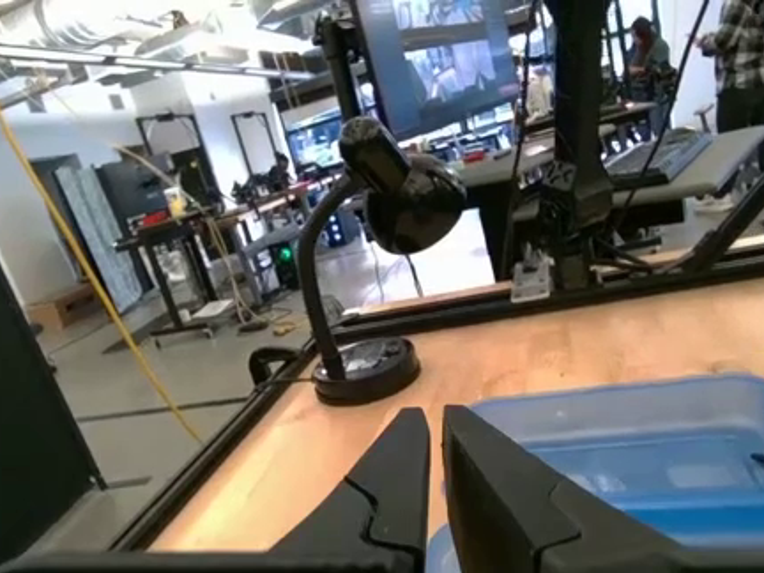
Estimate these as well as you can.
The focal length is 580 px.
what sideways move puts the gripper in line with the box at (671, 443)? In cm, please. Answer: right: 20.6 cm
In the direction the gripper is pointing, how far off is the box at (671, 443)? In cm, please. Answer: 26.7 cm
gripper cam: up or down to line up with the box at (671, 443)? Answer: down
